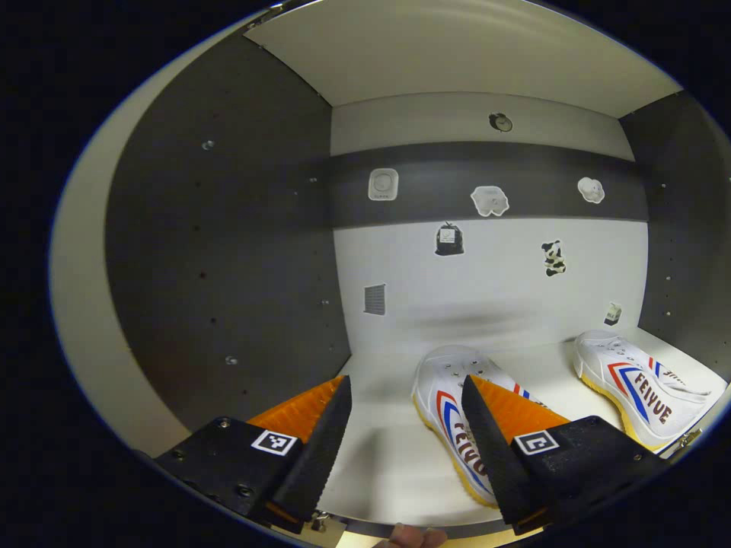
Where in the image can you see any small stickers?
<489, 200>
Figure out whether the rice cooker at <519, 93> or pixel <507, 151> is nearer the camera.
not in frame
Of the cabinet shelf at <385, 449> and pixel <496, 238>, which sits deeper in the scene?
pixel <496, 238>
